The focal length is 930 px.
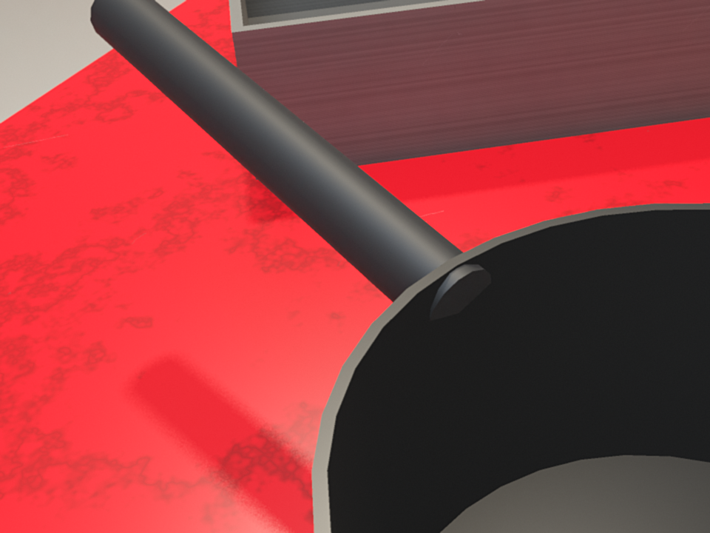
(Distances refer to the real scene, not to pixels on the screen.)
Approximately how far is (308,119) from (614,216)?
0.219 meters

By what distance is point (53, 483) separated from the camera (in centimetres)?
30.7

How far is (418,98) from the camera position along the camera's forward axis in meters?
0.435

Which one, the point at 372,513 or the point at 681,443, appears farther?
the point at 681,443

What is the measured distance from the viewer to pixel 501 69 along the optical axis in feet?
1.417

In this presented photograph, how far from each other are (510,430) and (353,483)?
80mm

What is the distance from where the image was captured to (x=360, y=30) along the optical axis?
1.349 ft

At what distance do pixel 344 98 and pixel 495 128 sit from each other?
0.251 feet

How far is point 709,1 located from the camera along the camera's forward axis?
0.426 meters

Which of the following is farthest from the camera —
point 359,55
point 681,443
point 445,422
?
point 359,55

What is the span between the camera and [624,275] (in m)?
0.252

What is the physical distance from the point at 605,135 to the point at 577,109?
0.020 m

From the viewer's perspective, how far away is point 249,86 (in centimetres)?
27.9

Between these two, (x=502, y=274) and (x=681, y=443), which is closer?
(x=502, y=274)

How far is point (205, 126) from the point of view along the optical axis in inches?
11.16

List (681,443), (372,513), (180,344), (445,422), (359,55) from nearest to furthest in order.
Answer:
1. (372,513)
2. (445,422)
3. (681,443)
4. (180,344)
5. (359,55)

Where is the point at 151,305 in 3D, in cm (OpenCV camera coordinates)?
(-8.2, 1.6, 37.8)

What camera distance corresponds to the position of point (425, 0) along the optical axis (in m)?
0.603

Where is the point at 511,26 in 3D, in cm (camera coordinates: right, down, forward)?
(7.0, -10.8, 42.0)

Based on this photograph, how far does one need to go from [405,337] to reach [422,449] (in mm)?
42

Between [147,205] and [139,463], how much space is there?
0.526ft

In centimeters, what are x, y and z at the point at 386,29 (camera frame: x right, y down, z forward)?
(1.4, -10.4, 41.3)
